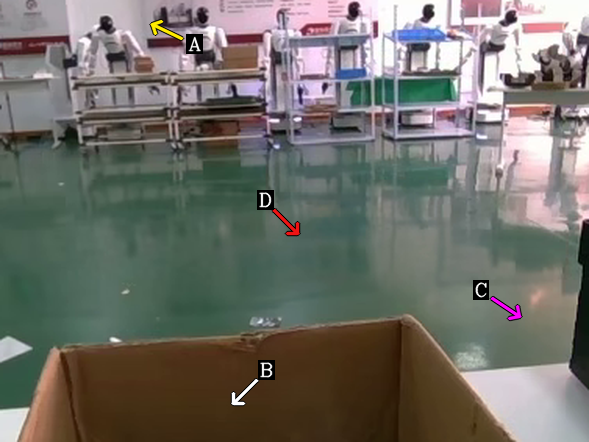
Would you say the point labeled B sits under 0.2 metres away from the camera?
No.

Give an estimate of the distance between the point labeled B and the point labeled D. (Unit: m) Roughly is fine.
Approx. 3.3 metres.

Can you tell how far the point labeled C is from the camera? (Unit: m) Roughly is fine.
Approx. 2.6 metres.

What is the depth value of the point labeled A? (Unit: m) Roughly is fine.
Approx. 6.6 metres.

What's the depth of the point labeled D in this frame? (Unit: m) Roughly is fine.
Approx. 3.7 metres.

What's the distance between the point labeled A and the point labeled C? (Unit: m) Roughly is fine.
Approx. 5.3 metres.

